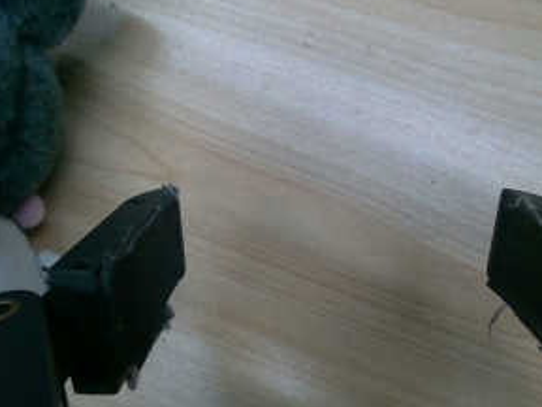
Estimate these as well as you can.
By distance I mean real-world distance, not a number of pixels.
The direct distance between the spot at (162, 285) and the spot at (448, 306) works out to 8.3 centimetres.
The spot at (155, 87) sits 13.3 centimetres from the camera.
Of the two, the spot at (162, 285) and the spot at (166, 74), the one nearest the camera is the spot at (162, 285).
